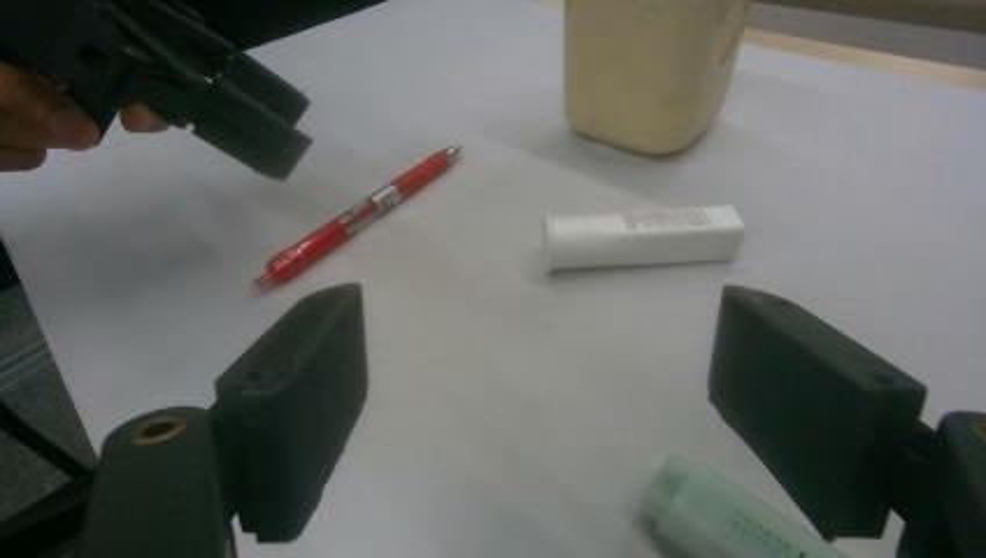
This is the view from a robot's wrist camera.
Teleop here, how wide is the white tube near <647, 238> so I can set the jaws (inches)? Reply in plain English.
The breadth of the white tube near <647, 238> is about 1 in.
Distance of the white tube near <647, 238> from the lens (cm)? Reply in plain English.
The range from the camera to the white tube near <647, 238> is 23 cm.
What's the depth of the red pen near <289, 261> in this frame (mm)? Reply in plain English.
Measured from the camera, the red pen near <289, 261> is 246 mm away.
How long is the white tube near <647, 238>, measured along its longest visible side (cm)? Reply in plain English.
The object referred to as the white tube near <647, 238> is roughly 9 cm long.
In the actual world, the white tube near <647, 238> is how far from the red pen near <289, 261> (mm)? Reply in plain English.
The vector from the white tube near <647, 238> to the red pen near <289, 261> has a length of 169 mm.
